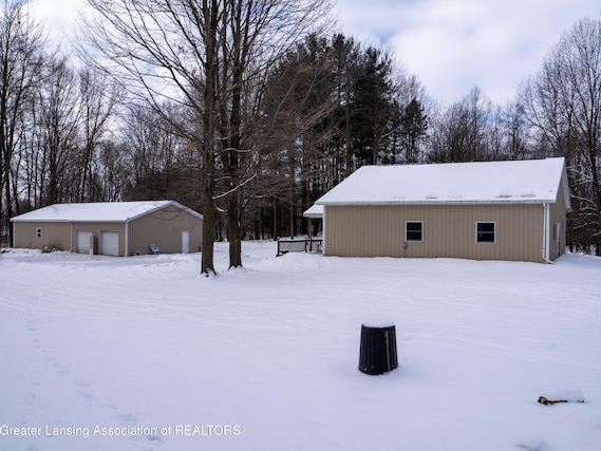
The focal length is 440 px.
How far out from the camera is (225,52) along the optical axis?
12.9 m

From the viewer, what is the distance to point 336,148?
34.2 metres

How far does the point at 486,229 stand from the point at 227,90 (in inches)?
441

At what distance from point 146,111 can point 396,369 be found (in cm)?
1181

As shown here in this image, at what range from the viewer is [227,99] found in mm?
13260

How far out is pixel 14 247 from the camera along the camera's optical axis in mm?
32613

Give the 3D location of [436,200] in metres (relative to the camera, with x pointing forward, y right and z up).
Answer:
(17.85, 5.49, 1.02)

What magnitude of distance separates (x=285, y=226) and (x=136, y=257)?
77.7 feet

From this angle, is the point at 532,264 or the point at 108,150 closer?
the point at 532,264

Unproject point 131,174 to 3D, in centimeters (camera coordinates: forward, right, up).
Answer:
(4355, -1653, 496)

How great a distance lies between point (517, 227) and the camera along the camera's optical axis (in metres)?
16.9

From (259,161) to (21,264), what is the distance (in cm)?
1346

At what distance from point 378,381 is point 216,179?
402 inches

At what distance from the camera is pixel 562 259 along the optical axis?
1867cm

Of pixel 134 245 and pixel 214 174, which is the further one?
pixel 134 245

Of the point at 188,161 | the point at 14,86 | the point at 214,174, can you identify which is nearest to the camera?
the point at 214,174

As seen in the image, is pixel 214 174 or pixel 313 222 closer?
pixel 214 174

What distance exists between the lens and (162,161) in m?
40.0

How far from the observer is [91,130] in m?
38.3

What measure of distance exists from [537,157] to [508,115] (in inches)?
197

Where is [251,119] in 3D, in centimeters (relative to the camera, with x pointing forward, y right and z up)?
(1340, -147, 319)

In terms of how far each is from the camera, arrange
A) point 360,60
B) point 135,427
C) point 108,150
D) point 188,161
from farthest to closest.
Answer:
point 108,150
point 360,60
point 188,161
point 135,427

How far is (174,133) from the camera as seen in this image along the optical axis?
12976 millimetres
